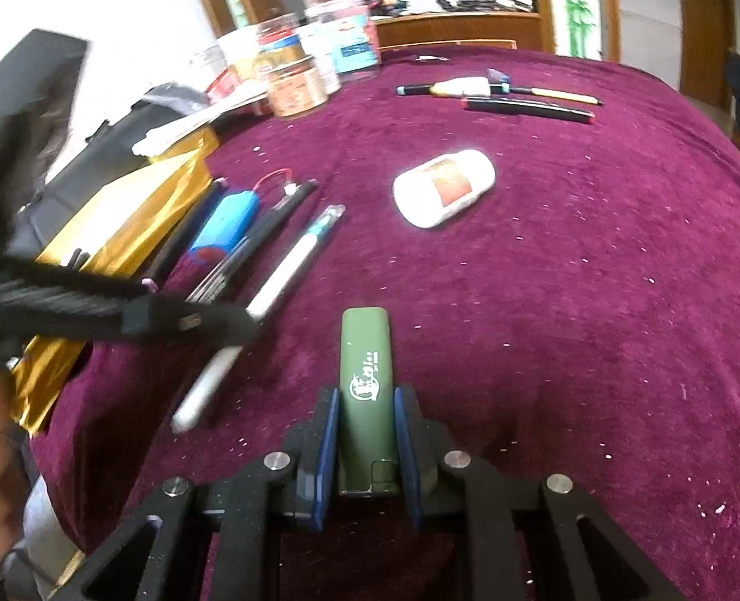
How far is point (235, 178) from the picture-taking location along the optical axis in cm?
31.7

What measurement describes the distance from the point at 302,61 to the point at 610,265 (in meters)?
0.43

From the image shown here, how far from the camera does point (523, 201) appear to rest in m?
0.19

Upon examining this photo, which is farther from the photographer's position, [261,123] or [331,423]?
[261,123]

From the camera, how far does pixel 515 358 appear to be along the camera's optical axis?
12.9 cm

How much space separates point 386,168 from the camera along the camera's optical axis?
253mm

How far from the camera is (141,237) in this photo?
0.24 meters

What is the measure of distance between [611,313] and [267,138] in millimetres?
415

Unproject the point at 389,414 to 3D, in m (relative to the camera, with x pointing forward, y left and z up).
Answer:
(0.115, -0.007, -0.041)

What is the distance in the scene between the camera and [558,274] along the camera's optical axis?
15.1cm

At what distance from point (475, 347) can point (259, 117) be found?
52.8cm

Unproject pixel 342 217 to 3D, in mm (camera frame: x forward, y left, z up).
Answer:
(219, 18, 55)

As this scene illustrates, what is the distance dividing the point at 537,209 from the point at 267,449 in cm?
19.7

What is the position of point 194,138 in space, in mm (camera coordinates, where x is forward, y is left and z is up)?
(387, 247, 230)

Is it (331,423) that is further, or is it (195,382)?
(195,382)

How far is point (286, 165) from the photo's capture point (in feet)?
1.00

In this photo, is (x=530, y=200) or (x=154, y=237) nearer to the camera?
(x=530, y=200)

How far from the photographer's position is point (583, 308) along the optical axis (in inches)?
5.30

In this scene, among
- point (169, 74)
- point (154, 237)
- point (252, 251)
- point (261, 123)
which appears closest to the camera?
point (252, 251)

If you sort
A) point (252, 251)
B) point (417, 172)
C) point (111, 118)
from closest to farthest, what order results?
1. point (417, 172)
2. point (252, 251)
3. point (111, 118)

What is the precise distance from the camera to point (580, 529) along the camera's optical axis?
5.0 cm

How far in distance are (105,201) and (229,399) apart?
17.22 inches

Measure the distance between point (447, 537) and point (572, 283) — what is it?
128mm
